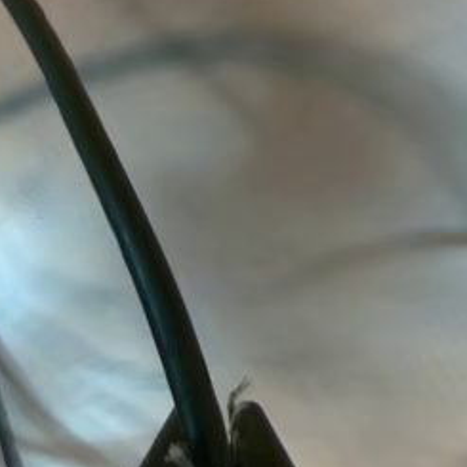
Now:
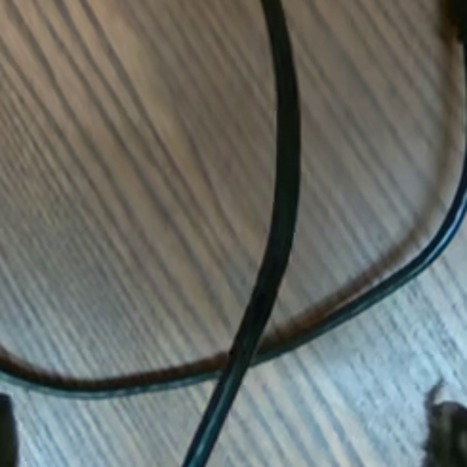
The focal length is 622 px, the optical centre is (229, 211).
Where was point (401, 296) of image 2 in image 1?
out of view
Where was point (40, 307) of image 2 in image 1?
out of view
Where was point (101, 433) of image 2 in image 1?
out of view
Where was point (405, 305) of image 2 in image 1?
out of view
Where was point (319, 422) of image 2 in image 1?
out of view
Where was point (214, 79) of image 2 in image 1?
out of view
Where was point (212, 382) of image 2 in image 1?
out of view
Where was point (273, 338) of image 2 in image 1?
out of view
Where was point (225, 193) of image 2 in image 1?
out of view
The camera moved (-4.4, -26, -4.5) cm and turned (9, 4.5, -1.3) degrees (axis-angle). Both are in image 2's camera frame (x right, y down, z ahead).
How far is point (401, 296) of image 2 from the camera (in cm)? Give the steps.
Same point in image 1: out of view, so can't triangulate
Depth by eye ≈ 19.8 cm
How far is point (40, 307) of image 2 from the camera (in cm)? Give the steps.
Same point in image 1: out of view, so can't triangulate
Depth by eye ≈ 20.5 cm
